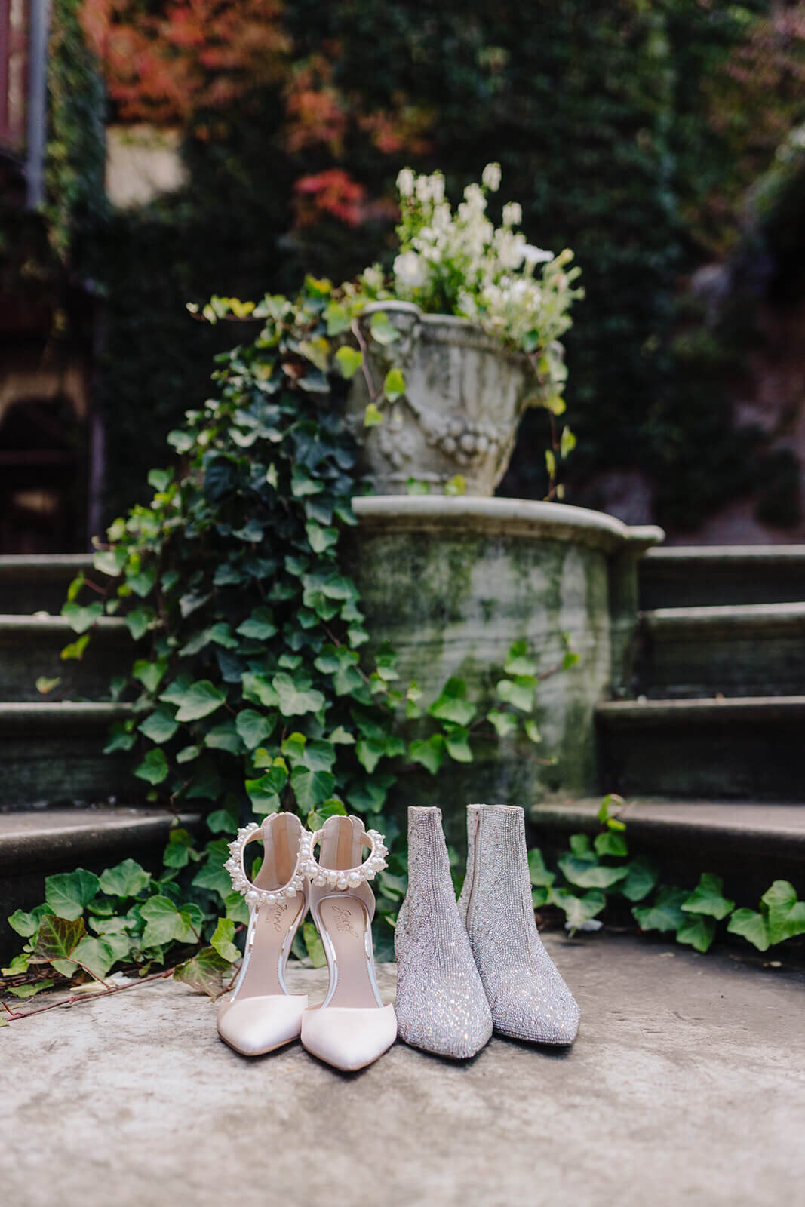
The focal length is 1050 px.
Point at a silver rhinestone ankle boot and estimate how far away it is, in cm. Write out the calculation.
Pixel: (436, 953)
Edges: (419, 809), (448, 1055)
Size in pixels = √((448 - 419)² + (1055 - 809)²) = 248 px
Physical size ≈ 21.1 cm
Depth = focal length × physical size / size in pixels = 1050 × 21.1 / 248 = 89.3 cm
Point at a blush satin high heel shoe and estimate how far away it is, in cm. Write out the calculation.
Pixel: (348, 949)
Edges: (343, 818), (350, 1070)
Size in pixels = √((350 - 343)² + (1070 - 818)²) = 252 px
Physical size ≈ 22.1 cm
Depth = focal length × physical size / size in pixels = 1050 × 22.1 / 252 = 92.1 cm
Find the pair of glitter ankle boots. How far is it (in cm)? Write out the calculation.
Pixel: (474, 943)
Edges: (470, 806), (482, 1047)
Size in pixels = √((482 - 470)² + (1047 - 806)²) = 241 px
Physical size ≈ 20.9 cm
Depth = focal length × physical size / size in pixels = 1050 × 20.9 / 241 = 91.1 cm
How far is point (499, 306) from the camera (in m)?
1.32
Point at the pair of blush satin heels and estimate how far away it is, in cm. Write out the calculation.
Pixel: (340, 939)
Edges: (292, 814), (314, 1055)
Size in pixels = √((314 - 292)² + (1055 - 814)²) = 242 px
Physical size ≈ 21.4 cm
Depth = focal length × physical size / size in pixels = 1050 × 21.4 / 242 = 92.9 cm
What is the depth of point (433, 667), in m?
1.23
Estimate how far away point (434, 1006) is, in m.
0.86
